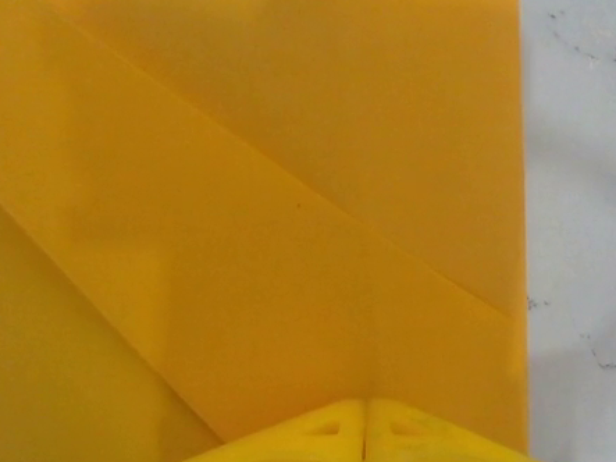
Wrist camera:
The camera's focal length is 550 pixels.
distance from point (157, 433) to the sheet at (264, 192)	36 mm
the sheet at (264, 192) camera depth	75 mm
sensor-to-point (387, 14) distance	79 mm
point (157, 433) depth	75 mm
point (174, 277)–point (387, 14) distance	47 mm
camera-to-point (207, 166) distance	72 mm
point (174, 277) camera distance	72 mm
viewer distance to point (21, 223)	65 mm
